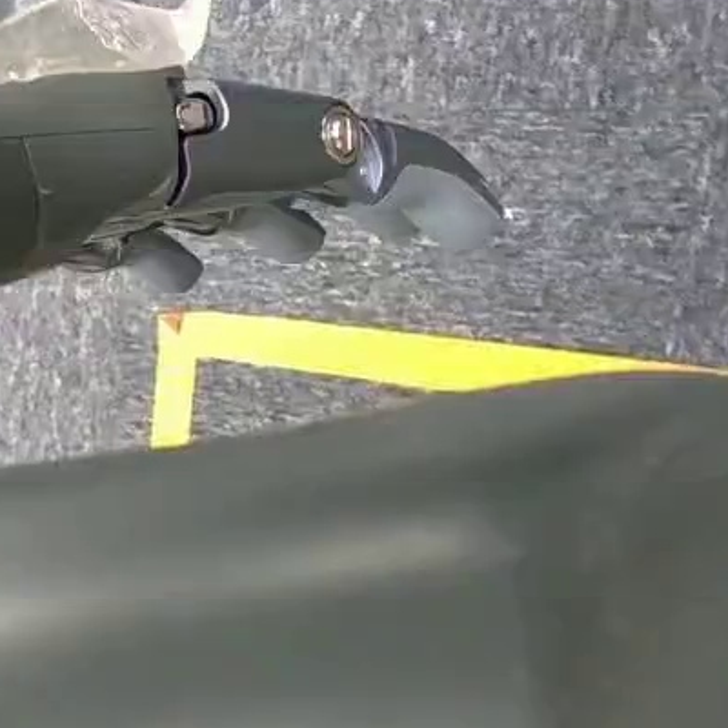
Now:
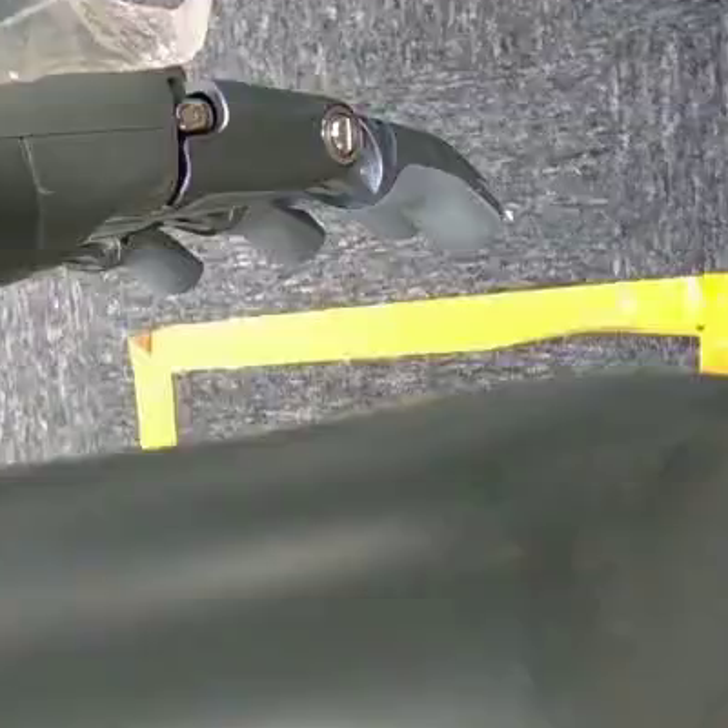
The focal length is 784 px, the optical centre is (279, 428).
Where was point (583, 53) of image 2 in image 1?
[681, 123]
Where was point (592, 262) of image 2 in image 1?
[645, 338]
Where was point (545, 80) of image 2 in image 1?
[636, 143]
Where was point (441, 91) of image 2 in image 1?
[527, 132]
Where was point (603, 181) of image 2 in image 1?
[674, 258]
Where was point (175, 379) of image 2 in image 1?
[199, 365]
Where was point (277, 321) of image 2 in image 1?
[315, 328]
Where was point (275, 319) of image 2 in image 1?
[314, 326]
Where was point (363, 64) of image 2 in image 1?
[452, 86]
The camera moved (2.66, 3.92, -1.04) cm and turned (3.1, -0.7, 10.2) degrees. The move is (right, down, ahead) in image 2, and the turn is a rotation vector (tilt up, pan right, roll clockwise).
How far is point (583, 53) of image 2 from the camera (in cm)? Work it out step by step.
In image 1: (681, 123)
Lens distortion: small
With the camera's turn undone = (681, 123) rotated by (-3.1, 0.7, -10.2) degrees = (628, 104)
Disparity in y = 104 - 53 = 51 px
Pixels from centre = 104 - 428 = -324 px
Depth = (focal length × move down - pixels from centre × move ahead) / disparity = (784 × 3.92 - (-324) × (-1.04)) / 51 = (3073.28 - 336.96) / 51 = 2736.32 / 51 = 53.7 cm
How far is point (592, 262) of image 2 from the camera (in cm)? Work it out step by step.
In image 1: (645, 338)
Lens distortion: small
With the camera's turn undone = (645, 338) rotated by (-3.1, 0.7, -10.2) degrees = (636, 316)
Disparity in y = 316 - 262 = 54 px
Pixels from centre = 316 - 428 = -112 px
Depth = (focal length × move down - pixels from centre × move ahead) / disparity = (784 × 3.92 - (-112) × (-1.04)) / 54 = (3073.28 - 116.48) / 54 = 2956.8 / 54 = 54.8 cm
